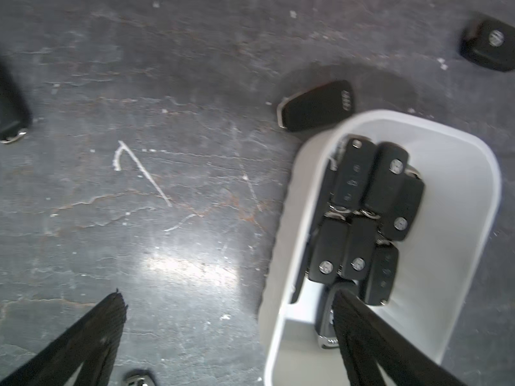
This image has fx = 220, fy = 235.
How far do I shift left or right to line up with the ringed key (cm)?

7.7 to the right

how much further forward from the jaw tips to the ringed key
(Unit: cm) Number only.

13.6

Report the ringed key's offset above or below the gripper's aim line in the tool frame. (Unit: cm)

5.9 up

